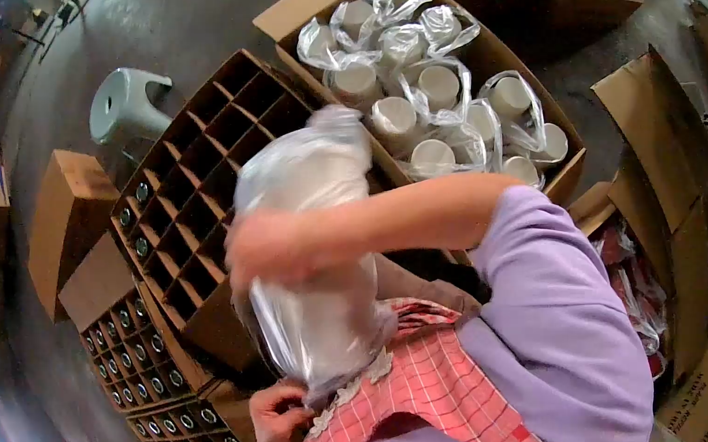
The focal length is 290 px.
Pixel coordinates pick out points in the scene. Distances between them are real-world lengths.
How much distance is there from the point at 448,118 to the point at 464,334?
420 mm

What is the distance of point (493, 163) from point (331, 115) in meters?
0.402

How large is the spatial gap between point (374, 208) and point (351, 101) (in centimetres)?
43.2

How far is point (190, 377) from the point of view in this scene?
25.88 inches

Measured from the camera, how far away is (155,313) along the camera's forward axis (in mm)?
649

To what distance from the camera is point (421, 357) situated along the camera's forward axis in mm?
256

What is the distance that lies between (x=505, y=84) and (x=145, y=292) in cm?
108.3

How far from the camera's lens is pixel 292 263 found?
259 millimetres

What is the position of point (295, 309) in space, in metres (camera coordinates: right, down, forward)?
(-0.062, 0.093, 0.289)

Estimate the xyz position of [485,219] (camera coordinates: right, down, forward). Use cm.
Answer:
(12.6, -0.2, 25.8)

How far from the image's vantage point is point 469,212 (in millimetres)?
256

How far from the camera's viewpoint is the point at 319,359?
0.923 ft

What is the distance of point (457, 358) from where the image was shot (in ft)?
0.718

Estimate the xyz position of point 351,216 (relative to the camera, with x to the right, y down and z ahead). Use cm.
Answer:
(-0.2, -0.4, 24.7)

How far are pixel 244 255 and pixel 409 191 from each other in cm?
16.6

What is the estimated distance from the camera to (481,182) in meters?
0.261

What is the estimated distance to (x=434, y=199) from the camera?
251 mm
